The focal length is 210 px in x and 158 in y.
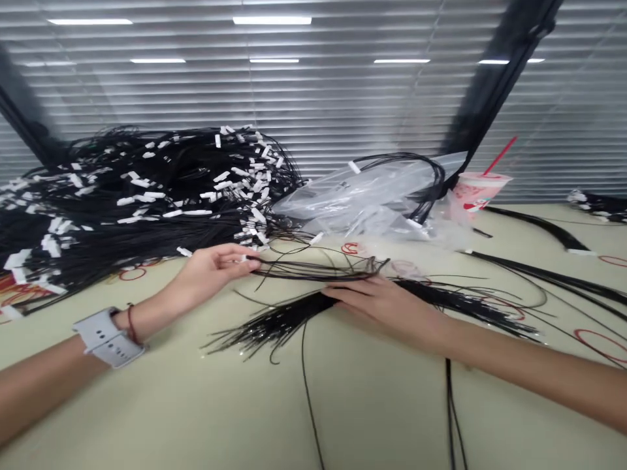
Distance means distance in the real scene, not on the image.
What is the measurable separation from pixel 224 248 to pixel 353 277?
0.500 feet

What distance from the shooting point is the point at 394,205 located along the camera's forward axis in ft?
1.346

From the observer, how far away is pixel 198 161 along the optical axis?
37.0 centimetres

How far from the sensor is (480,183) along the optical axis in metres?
0.478

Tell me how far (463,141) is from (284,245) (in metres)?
0.552

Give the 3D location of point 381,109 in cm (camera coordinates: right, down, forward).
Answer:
(20.4, -52.2, 67.7)

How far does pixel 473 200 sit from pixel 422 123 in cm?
42.6

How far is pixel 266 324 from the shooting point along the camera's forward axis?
23.4cm

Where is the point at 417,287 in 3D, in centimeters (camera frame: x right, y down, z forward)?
(13.8, 9.6, 30.5)

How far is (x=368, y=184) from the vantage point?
0.383m

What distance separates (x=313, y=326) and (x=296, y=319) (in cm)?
2.1

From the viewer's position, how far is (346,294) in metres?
0.243

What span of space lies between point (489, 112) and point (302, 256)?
58.6cm

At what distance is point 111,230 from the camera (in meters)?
0.290

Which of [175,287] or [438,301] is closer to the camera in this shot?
[175,287]

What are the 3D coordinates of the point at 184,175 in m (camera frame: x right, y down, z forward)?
(-0.240, -0.145, 0.349)

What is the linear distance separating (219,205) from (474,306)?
16.22 inches

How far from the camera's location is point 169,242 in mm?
313

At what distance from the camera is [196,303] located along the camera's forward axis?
18.7 cm
